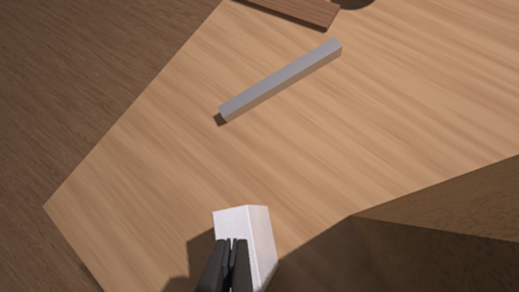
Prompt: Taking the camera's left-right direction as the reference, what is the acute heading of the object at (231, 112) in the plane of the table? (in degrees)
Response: 29°.

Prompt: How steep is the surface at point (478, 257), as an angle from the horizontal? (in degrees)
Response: 90°.

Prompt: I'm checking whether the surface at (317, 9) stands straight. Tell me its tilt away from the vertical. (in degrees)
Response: 90°.

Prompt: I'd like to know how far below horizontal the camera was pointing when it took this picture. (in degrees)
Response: 72°.

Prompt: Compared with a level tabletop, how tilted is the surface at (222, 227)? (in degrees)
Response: 0°.

